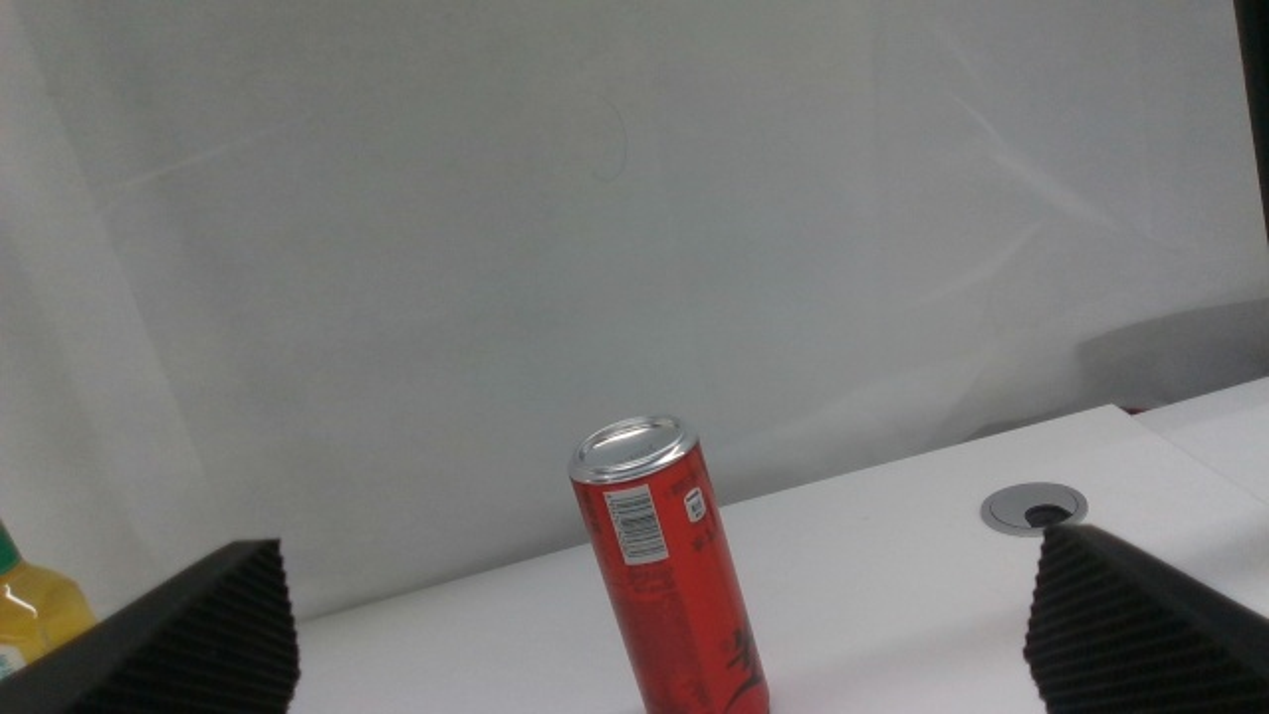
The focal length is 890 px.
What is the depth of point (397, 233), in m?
0.554
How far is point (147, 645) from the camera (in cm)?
8.9
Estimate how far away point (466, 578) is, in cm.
60.7
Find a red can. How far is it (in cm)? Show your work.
Location: (673, 578)
Edges: (607, 591), (729, 557)
Size in the image = sqrt((729 - 607)**2 + (591 - 557)**2) = 127 px
Real size ~ 5.1 cm
Depth = focal length * real size / size in the image = 890 * 5.1 / 127 = 35.7 cm
